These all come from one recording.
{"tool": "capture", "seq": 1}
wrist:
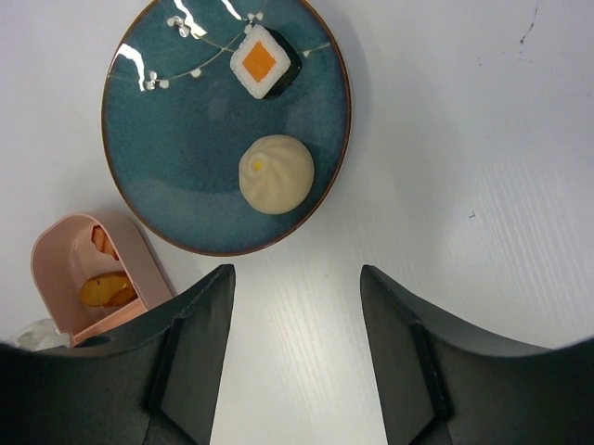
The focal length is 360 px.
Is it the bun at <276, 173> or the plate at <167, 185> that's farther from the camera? the plate
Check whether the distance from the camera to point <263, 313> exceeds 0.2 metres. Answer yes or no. yes
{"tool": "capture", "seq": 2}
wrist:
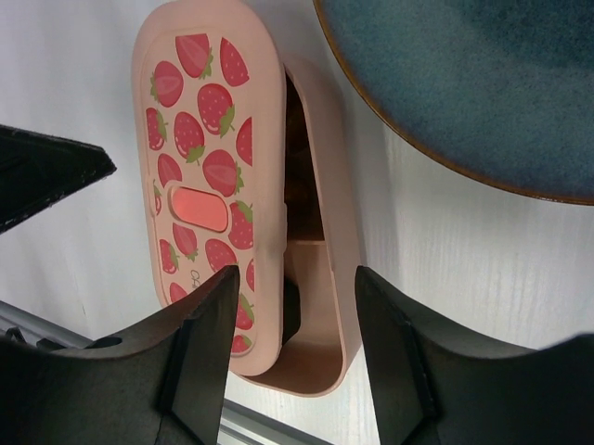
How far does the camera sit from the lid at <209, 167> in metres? 0.174 metres
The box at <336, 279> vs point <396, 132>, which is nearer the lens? point <396, 132>
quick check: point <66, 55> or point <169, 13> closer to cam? point <169, 13>
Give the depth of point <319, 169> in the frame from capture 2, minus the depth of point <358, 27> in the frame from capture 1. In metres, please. -0.115 metres
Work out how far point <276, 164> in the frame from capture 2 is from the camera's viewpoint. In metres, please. 0.155 metres
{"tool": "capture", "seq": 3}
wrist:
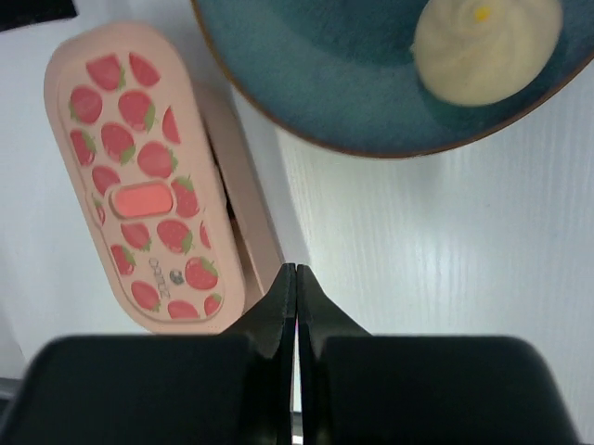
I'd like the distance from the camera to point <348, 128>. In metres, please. 0.198 metres
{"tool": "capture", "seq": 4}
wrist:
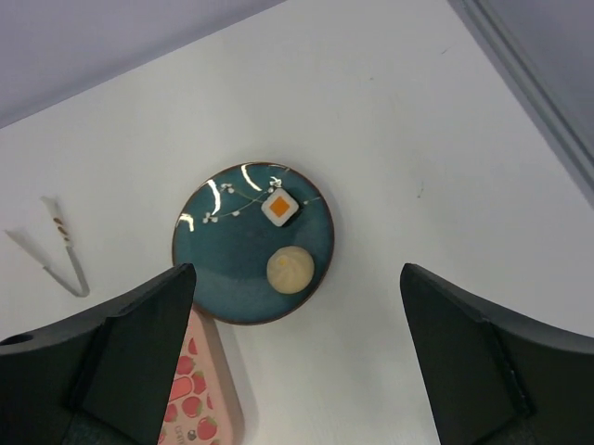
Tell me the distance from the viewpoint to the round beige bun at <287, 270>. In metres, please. 0.422 metres
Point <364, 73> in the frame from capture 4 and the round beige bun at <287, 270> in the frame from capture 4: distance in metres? 0.323 metres
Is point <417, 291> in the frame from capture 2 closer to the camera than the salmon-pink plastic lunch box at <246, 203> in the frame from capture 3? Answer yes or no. yes
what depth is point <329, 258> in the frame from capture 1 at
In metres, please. 0.295 metres
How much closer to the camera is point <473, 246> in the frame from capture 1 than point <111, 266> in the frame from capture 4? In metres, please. 0.256 metres
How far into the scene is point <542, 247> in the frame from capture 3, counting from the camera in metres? 0.210 metres
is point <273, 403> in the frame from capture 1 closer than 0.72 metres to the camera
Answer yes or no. yes
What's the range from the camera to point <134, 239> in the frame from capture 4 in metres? 0.526 metres
